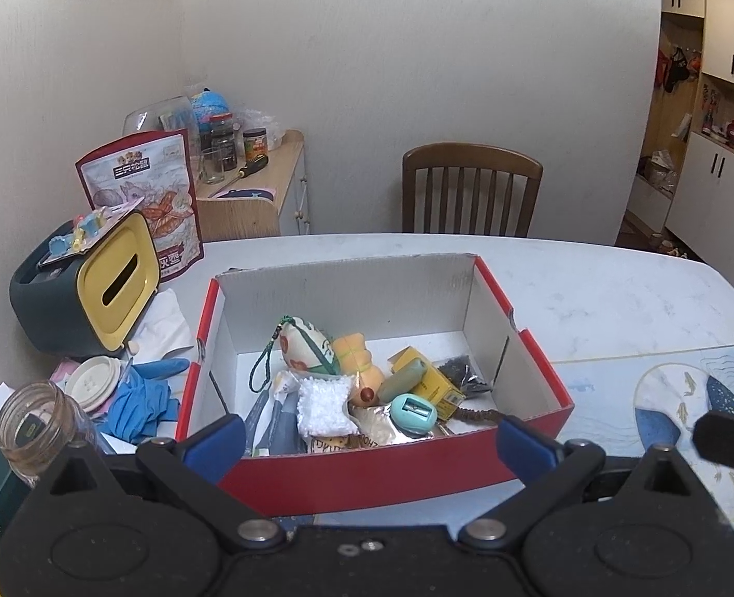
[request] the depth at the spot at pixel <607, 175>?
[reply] 122.7cm
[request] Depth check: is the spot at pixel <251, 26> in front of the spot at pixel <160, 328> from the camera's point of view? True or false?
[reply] false
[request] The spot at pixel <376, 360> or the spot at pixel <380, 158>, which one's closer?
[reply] the spot at pixel <376, 360>
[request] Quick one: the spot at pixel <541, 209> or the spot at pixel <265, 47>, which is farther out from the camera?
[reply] the spot at pixel <541, 209>
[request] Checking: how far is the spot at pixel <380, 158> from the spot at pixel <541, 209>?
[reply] 62.6cm
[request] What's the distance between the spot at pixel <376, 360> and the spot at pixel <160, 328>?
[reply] 28.5cm
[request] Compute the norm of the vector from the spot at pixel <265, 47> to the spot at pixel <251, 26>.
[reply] 8.7cm
